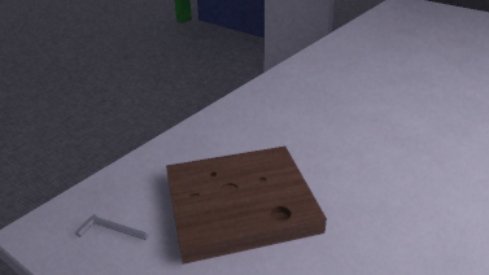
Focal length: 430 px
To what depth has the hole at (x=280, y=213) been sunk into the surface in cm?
0.9 cm

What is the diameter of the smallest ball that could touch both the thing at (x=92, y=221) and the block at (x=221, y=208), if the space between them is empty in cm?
2.8 cm

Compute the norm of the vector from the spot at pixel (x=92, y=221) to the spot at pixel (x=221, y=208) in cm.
13.7 cm

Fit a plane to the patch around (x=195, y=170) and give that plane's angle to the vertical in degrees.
90°

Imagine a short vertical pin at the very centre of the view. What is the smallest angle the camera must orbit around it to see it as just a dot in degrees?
56°

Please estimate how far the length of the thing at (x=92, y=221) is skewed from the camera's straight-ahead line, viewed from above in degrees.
65°

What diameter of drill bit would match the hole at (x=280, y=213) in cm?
2.1 cm

